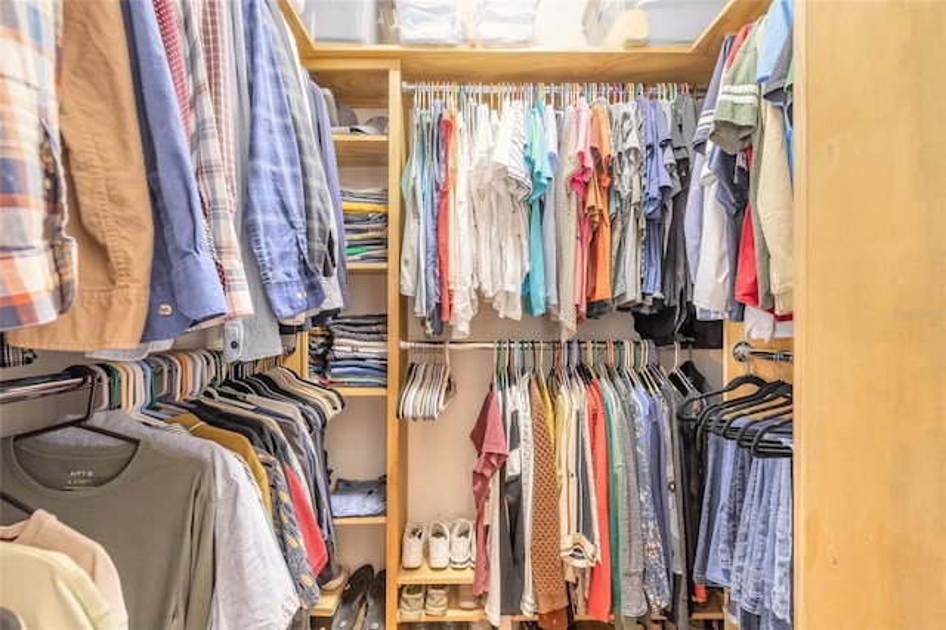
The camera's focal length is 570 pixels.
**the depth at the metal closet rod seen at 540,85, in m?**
2.32m

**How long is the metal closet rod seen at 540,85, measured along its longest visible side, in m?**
1.18m

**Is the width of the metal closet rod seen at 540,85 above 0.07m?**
no

